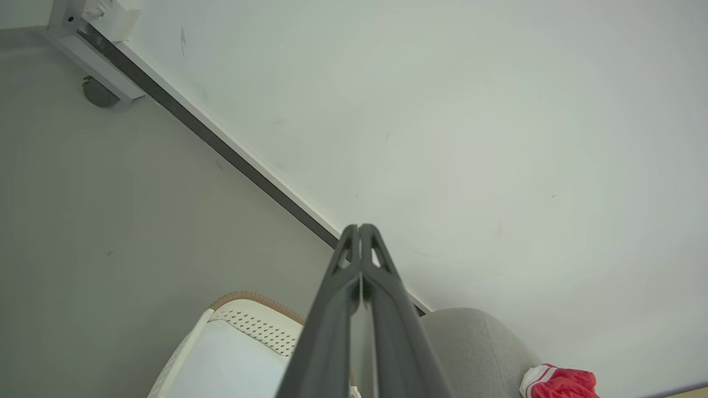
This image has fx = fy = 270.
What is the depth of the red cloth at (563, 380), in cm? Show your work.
True size ≈ 13.2 cm
Endpoints: (522, 380), (595, 380)
Apparent size = 595 - 522 = 73 px
Depth = focal length × true size / apparent size = 270 × 13.2 / 73 = 48.8 cm
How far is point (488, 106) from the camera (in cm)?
58.8
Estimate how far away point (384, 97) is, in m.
0.602
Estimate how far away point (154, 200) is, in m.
0.529
